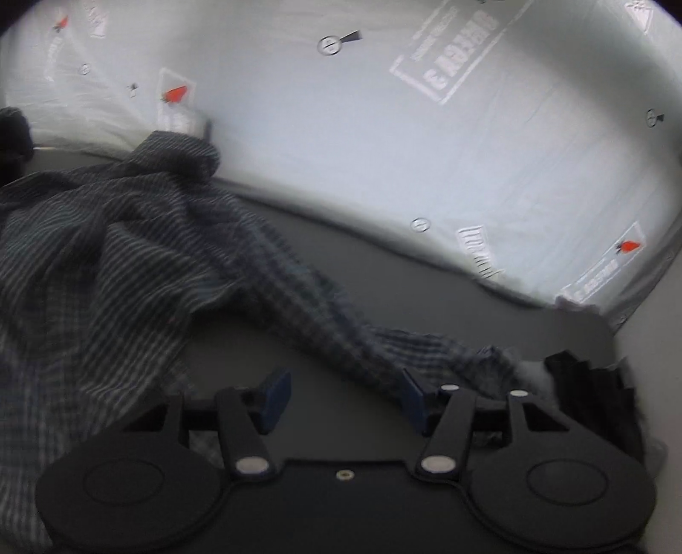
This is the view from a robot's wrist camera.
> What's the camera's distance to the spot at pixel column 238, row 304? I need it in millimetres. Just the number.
330
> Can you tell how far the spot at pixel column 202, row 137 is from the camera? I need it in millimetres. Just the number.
446
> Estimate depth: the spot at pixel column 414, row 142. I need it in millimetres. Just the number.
406
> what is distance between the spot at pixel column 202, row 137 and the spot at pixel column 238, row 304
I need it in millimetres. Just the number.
325
